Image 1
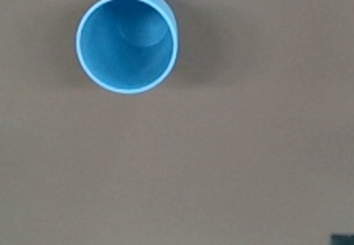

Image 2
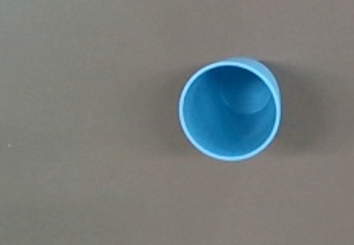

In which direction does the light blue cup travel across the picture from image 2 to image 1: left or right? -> left
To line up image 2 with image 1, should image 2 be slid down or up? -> up
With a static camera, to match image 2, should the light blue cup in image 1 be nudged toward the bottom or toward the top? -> toward the bottom
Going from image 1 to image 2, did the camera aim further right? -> no
